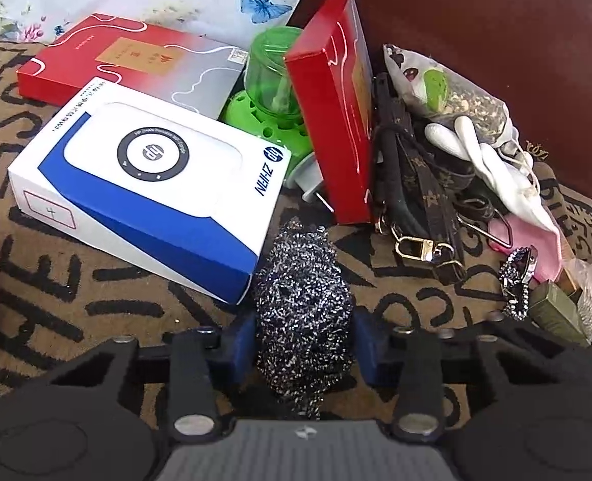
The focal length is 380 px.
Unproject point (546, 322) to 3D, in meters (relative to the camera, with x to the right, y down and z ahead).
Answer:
(0.179, 0.062, 0.225)

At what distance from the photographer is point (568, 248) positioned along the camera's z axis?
251 millimetres

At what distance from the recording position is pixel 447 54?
10.79 inches

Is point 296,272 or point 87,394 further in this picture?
point 296,272

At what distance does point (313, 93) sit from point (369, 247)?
0.328 ft

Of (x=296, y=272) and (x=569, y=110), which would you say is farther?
(x=569, y=110)

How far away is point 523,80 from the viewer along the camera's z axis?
29.0 centimetres

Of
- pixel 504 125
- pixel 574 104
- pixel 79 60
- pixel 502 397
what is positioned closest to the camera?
pixel 502 397

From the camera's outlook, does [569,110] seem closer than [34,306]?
No

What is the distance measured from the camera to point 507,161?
27.9 cm

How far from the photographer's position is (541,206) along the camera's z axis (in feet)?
0.804

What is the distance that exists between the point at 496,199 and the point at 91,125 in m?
0.260

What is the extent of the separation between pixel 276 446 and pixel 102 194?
11.9 cm

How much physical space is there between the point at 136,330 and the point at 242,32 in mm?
222

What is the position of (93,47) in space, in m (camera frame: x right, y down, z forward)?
(-0.135, -0.125, 0.199)

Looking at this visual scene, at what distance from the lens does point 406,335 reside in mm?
100

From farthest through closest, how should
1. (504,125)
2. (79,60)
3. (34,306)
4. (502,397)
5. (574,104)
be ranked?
(574,104)
(504,125)
(79,60)
(34,306)
(502,397)

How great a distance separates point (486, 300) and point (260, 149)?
17.5 cm

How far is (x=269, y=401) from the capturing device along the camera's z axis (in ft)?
0.474

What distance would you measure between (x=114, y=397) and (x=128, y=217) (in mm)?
83

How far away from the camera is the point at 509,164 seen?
275mm

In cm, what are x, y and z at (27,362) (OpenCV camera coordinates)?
(-10.6, 4.9, 11.7)

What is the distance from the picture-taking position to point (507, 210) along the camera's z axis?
0.256 metres
